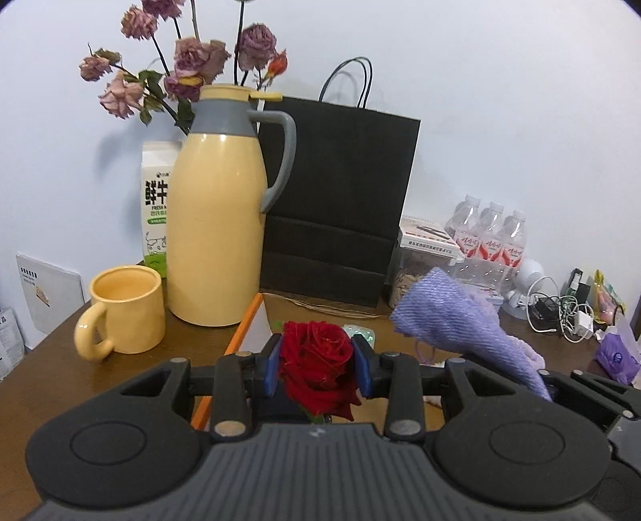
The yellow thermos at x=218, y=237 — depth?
In camera coordinates, the yellow thermos at x=218, y=237 has a depth of 35.2 cm.
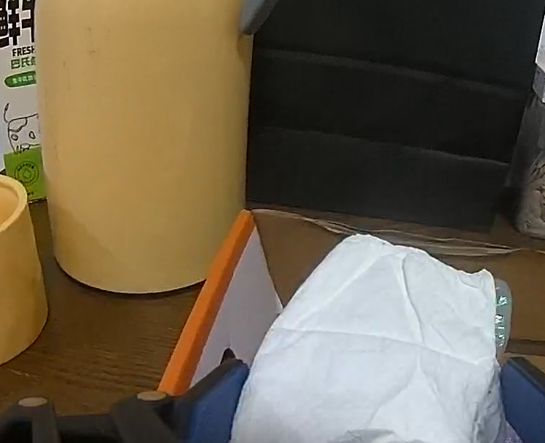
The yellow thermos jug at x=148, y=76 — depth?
In camera coordinates, the yellow thermos jug at x=148, y=76 has a depth of 28.4 cm.
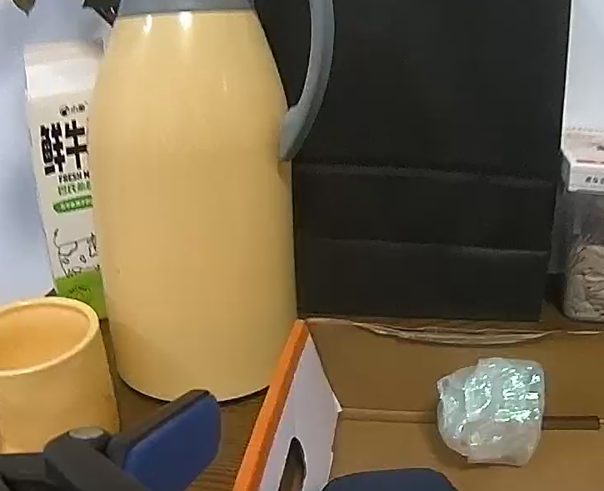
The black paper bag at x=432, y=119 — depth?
In camera coordinates, the black paper bag at x=432, y=119 has a depth of 48.7 cm.
